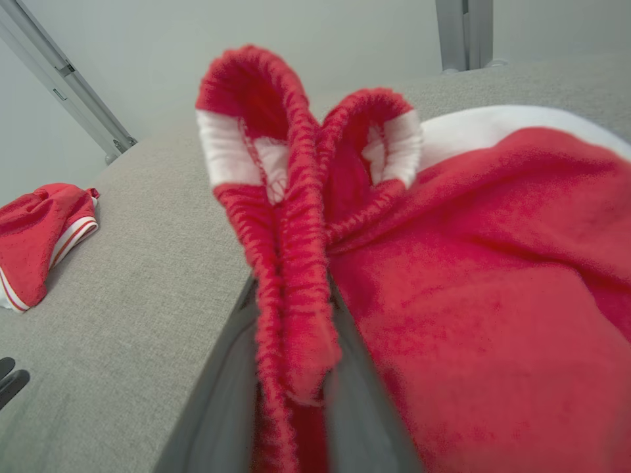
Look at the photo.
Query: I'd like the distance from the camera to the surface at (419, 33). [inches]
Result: 21.2
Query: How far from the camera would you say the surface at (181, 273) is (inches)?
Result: 9.2
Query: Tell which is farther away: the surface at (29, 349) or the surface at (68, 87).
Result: surface at (68, 87)
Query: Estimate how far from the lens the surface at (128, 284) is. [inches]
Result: 9.8
